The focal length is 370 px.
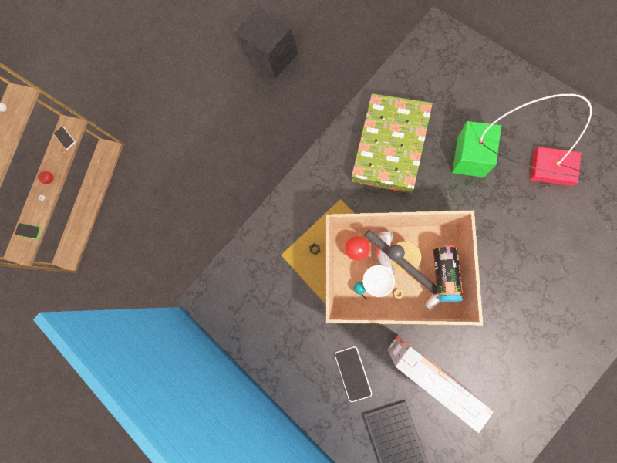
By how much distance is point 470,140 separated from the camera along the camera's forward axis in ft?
3.547

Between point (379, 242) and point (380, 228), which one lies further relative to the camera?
point (380, 228)

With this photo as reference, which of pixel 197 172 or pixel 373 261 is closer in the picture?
pixel 373 261

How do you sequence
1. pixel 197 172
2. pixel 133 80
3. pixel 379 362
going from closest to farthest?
1. pixel 379 362
2. pixel 197 172
3. pixel 133 80

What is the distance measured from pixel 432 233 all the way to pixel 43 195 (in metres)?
2.059

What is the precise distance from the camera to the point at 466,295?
105.5 cm

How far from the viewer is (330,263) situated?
3.505ft

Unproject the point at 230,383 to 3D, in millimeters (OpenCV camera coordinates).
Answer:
(-239, 462, 1120)

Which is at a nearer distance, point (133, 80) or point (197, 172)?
point (197, 172)

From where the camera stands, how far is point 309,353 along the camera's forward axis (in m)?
1.150

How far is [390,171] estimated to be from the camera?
45.71 inches

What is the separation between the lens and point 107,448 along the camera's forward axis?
2.056 m

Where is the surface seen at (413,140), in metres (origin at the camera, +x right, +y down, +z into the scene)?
(0.335, -0.291, 1.169)

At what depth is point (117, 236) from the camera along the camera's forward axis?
2288 millimetres

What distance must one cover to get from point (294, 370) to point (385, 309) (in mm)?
342

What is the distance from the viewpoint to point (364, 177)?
1170mm

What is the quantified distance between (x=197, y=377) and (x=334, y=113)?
171.2 centimetres

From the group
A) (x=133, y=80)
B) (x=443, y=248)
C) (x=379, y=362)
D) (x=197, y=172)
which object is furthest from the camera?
(x=133, y=80)

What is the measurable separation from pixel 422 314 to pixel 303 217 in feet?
1.592

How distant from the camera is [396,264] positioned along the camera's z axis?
1.103 metres

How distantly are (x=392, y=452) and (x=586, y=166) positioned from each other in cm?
103.7

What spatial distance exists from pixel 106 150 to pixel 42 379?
1.451 metres

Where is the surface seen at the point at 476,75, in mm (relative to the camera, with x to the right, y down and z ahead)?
(564, -525, 1235)
